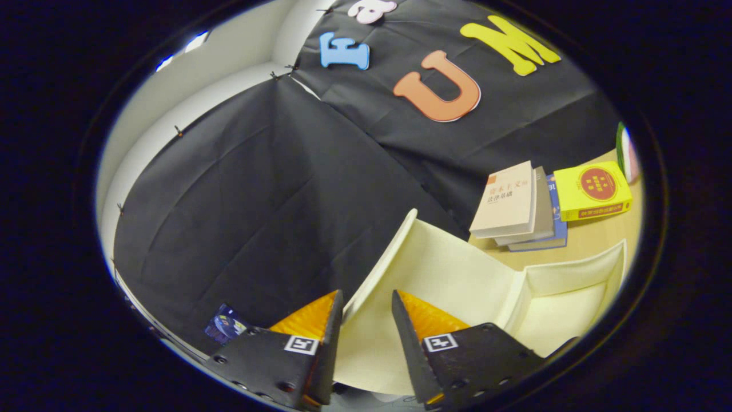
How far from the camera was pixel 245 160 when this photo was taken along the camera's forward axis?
0.652 metres

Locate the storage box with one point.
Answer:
[572, 298]

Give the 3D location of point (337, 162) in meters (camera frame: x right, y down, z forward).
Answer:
(-0.150, -0.239, 0.787)

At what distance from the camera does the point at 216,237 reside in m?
0.543

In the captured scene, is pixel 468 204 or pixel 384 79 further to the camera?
pixel 468 204

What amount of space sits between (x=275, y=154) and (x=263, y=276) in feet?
1.951

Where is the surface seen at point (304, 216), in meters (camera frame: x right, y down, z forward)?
(-0.268, 0.032, 0.707)

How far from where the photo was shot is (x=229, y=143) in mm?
629

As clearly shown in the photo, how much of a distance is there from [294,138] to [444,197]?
80.6cm

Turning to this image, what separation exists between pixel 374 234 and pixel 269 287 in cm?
52.6

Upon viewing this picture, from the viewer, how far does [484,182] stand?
0.710 m

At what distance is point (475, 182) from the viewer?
74.1cm

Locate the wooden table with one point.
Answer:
(594, 237)

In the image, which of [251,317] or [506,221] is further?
[251,317]

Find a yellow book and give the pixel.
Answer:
[592, 192]

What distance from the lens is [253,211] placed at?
24.99 inches

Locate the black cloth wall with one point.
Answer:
(257, 199)

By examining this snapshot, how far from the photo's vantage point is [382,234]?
79.1cm

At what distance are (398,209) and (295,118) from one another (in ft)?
2.407

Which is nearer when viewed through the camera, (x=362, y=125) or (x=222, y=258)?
(x=222, y=258)

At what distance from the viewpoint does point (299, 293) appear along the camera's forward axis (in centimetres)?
63.6
